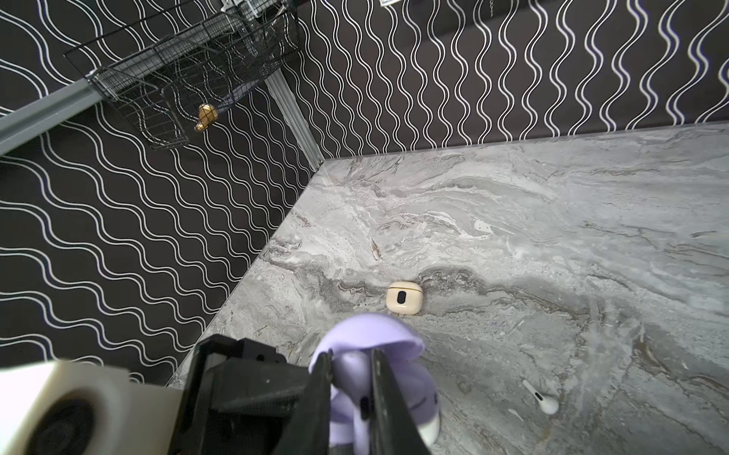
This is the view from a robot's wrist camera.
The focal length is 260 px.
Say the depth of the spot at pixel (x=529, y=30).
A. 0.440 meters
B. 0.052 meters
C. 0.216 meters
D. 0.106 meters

A

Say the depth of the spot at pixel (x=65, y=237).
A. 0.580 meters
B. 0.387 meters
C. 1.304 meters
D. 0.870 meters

B

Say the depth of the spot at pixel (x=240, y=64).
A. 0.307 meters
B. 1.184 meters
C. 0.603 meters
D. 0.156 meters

C

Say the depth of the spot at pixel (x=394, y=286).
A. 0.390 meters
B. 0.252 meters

A

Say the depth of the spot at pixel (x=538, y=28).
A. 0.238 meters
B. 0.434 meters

B

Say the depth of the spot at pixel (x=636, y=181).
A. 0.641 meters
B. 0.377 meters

B

